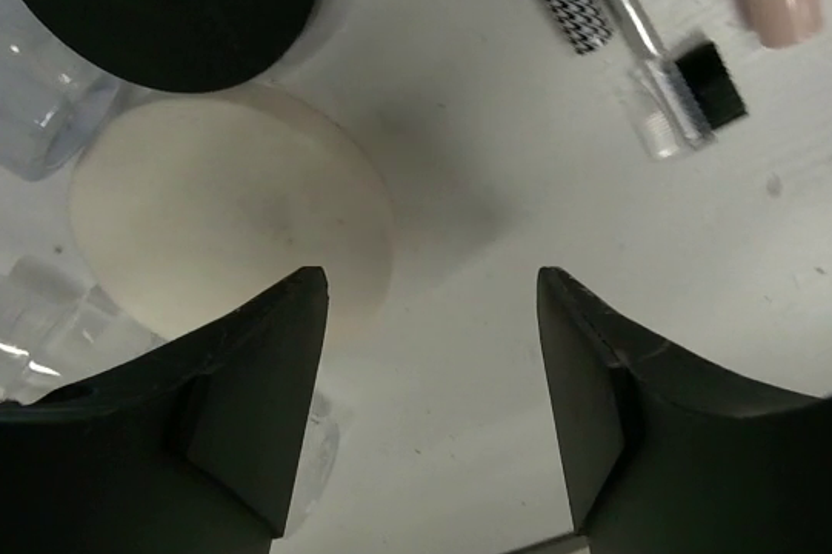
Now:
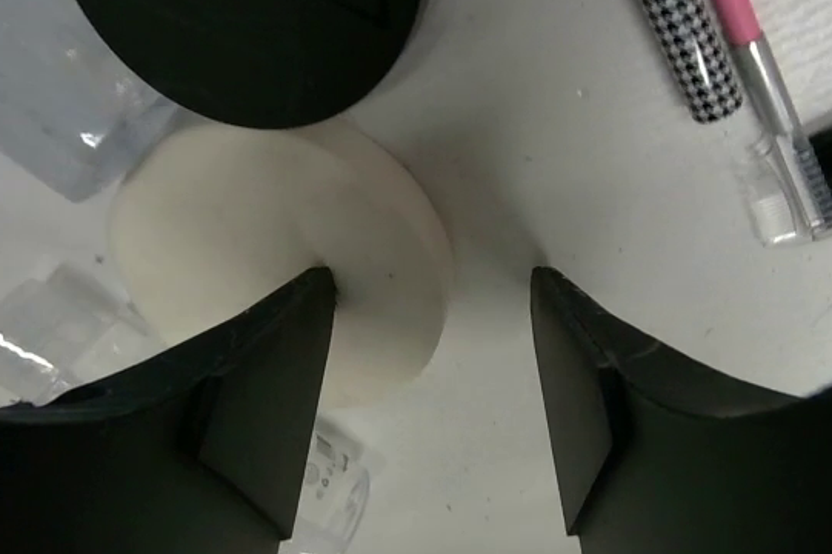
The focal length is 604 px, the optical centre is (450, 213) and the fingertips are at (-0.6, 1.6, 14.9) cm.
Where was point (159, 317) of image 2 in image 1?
[125, 296]
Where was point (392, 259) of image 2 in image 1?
[334, 209]
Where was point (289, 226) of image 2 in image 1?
[241, 192]
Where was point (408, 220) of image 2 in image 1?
[344, 171]
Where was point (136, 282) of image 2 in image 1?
[99, 264]
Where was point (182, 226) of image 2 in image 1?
[136, 200]
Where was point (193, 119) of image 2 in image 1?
[136, 97]
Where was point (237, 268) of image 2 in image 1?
[198, 239]
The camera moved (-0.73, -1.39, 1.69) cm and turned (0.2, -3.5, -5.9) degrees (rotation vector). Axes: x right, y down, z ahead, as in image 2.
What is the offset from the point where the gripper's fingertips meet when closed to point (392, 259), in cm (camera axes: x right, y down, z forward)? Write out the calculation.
Match in image 1: (334, 209)
Lens distortion: small
Corrected for the turn = (334, 209) rotated by (-0.2, 3.5, 5.9) degrees = (373, 201)
Shift in y = 201 - 259 = -58 px
Pixels from centre = 201 - 213 = -12 px
Depth = (focal length × move down - pixels from centre × move ahead) / shift = (604 × (-1.39) - (-12) × 1.69) / (-58) = (-839.56 - (-20.28)) / (-58) = -819.28 / (-58) = 14.1 cm
Right of the camera = (x - centre x) × depth / focal length = (392 - 450) × 14.1 / 604 = -1.4 cm
Down from the camera = (y - centre y) × depth / focal length = (259 - 213) × 14.1 / 604 = 1.1 cm
From the fingertips = (right, down, depth) - fingertips = (-1.4, 1.1, 14.1) - (-0.6, 1.6, 14.9) = (-0.8, -0.5, -0.8) cm
Between the fingers? maybe
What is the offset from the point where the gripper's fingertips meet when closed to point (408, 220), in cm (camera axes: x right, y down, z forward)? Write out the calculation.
Match in image 1: (344, 171)
Lens distortion: small
Corrected for the turn = (344, 171) rotated by (-0.2, 3.5, 5.9) degrees = (386, 165)
Shift in y = 165 - 220 = -55 px
Pixels from centre = 165 - 213 = -48 px
Depth = (focal length × move down - pixels from centre × move ahead) / shift = (604 × (-1.39) - (-48) × 1.69) / (-55) = (-839.56 - (-81.12)) / (-55) = -758.44 / (-55) = 13.8 cm
Right of the camera = (x - centre x) × depth / focal length = (408 - 450) × 13.8 / 604 = -1.0 cm
Down from the camera = (y - centre y) × depth / focal length = (220 - 213) × 13.8 / 604 = 0.2 cm
From the fingertips = (right, down, depth) - fingertips = (-1.0, 0.2, 13.8) - (-0.6, 1.6, 14.9) = (-0.4, -1.4, -1.1) cm
Between the fingers? no
